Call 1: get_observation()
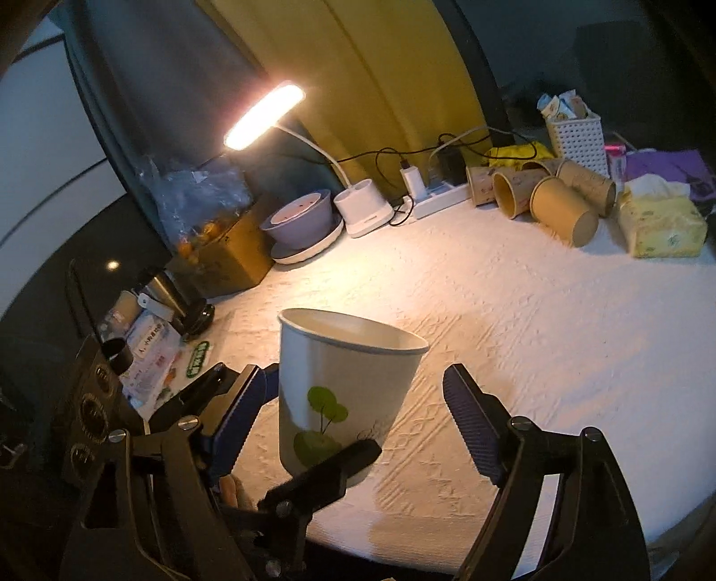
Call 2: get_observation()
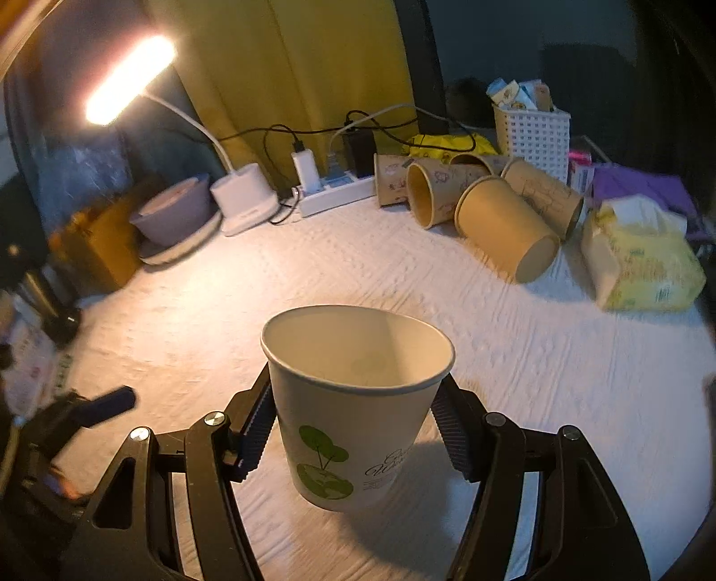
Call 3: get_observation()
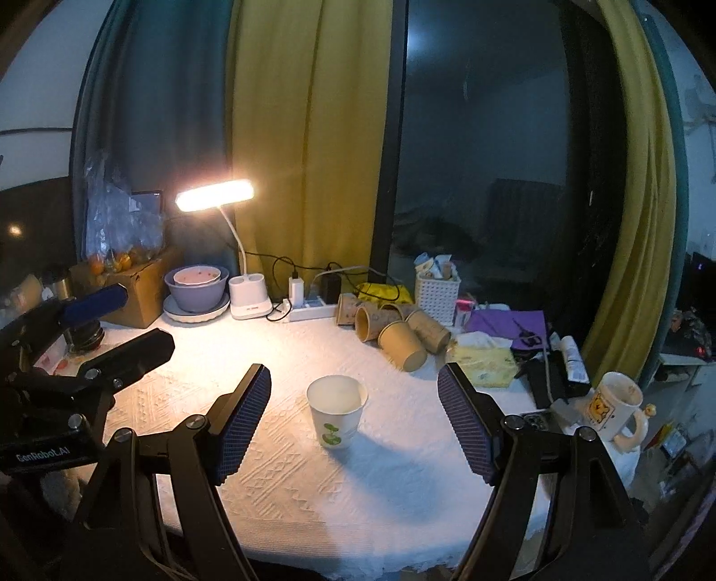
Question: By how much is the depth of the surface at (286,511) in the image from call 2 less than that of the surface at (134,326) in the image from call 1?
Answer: 316 millimeters.

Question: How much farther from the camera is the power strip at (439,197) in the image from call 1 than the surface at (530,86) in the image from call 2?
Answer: 231 millimeters.

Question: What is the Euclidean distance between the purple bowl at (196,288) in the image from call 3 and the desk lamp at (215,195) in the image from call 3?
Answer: 214 millimeters.

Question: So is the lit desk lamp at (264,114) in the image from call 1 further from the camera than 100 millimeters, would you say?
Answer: Yes.

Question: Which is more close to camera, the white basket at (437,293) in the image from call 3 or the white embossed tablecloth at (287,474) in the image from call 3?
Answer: The white embossed tablecloth.

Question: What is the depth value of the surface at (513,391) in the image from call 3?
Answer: 411 millimeters.

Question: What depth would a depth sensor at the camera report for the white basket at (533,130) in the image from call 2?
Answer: 248 millimeters.

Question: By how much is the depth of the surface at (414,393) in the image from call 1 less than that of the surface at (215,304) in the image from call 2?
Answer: 41 millimeters.

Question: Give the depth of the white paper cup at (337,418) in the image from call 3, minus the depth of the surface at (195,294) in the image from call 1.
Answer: -344 millimeters.

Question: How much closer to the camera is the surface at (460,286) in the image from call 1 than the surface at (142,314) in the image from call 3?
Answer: 167 millimeters.

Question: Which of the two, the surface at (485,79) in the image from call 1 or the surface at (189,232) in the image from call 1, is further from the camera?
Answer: The surface at (189,232) in the image from call 1.

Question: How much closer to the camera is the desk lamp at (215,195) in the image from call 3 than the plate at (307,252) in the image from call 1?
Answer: 90 millimeters.

